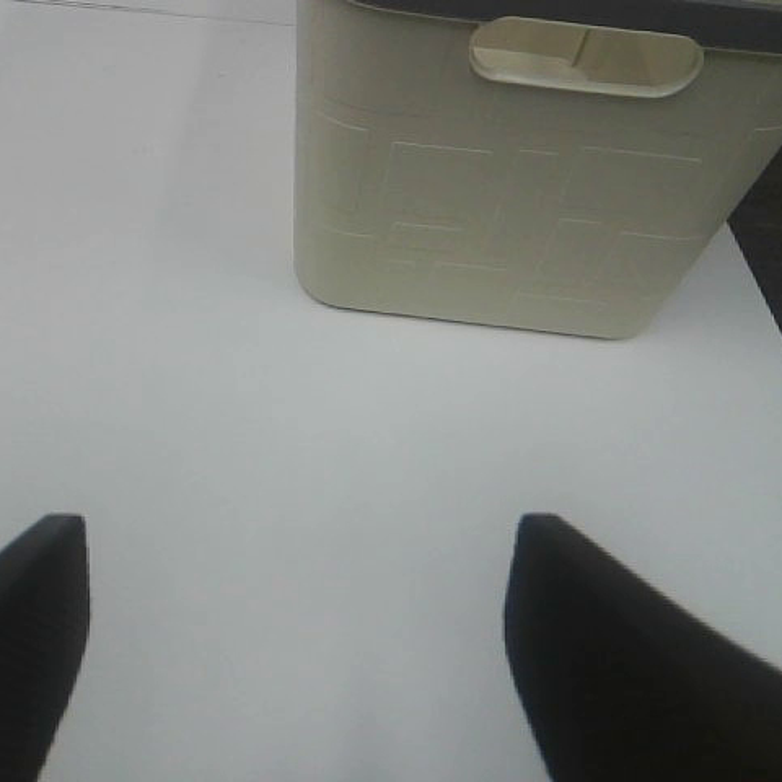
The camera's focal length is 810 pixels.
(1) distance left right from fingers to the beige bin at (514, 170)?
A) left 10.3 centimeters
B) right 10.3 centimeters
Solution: B
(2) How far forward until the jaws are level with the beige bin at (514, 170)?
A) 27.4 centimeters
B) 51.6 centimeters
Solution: A
